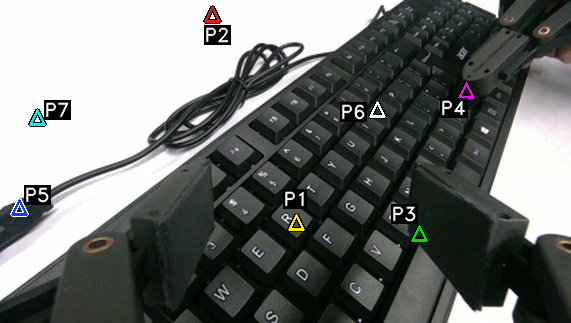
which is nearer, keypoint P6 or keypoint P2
keypoint P6
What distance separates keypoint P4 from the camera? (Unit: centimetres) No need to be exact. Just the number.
19
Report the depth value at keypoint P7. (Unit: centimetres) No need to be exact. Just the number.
16
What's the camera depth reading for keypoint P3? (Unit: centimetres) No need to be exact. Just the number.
9
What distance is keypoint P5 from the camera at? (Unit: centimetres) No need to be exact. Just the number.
12
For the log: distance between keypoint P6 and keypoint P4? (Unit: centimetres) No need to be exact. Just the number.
7
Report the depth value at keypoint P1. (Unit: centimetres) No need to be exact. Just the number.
12
